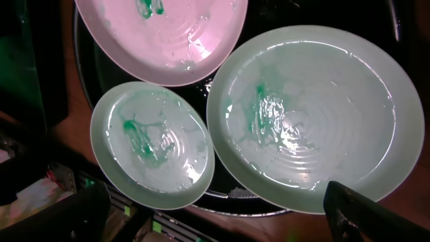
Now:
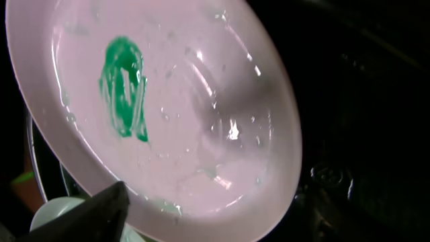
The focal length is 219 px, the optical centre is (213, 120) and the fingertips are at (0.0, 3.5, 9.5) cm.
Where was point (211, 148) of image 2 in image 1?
out of view
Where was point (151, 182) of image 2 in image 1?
[169, 50]
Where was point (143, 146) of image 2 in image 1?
[160, 18]
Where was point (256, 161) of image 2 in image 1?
out of view
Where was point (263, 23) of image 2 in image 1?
out of view
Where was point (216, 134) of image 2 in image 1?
out of view
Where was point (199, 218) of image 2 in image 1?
[206, 58]
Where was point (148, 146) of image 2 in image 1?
[163, 18]
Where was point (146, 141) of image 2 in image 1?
[162, 14]
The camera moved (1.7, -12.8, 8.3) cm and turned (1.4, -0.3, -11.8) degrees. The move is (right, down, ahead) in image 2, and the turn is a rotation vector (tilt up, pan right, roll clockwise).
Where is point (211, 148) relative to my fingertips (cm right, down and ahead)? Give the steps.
Match in image 1: out of view, so can't triangulate
Depth by eye ~ 12.6 cm
Right of the camera = (x - centre x) * depth / focal length = (211 - 213) * 12.6 / 219 = -0.1 cm
Down from the camera = (y - centre y) * depth / focal length = (148 - 120) * 12.6 / 219 = 1.6 cm
Offset = (right, down, depth) - fingertips = (-0.1, 1.6, 12.6) - (0.0, 3.5, 9.5) = (-0.1, -1.9, 3.1) cm
Is that point where the fingertips would close? no
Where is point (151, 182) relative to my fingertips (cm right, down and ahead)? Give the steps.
Match in image 1: (169, 50)
Lens distortion: small
Corrected for the turn = (169, 50) rotated by (-1.4, 0.3, 11.8) degrees = (185, 49)
Disparity in y = 49 - 182 = -133 px
Pixels from centre = 49 - 120 = -71 px
Depth = (focal length * move down - pixels from centre * move ahead) / disparity = (219 * (-12.8) - (-71) * 8.3) / (-133) = (-2803.2 - (-589.3)) / (-133) = -2213.9 / (-133) = 16.6 cm
Right of the camera = (x - centre x) * depth / focal length = (151 - 213) * 16.6 / 219 = -4.7 cm
Down from the camera = (y - centre y) * depth / focal length = (182 - 120) * 16.6 / 219 = 4.7 cm
Offset = (right, down, depth) - fingertips = (-4.7, 4.7, 16.6) - (0.0, 3.5, 9.5) = (-4.7, 1.2, 7.1) cm
Is that point where the fingertips would close? no
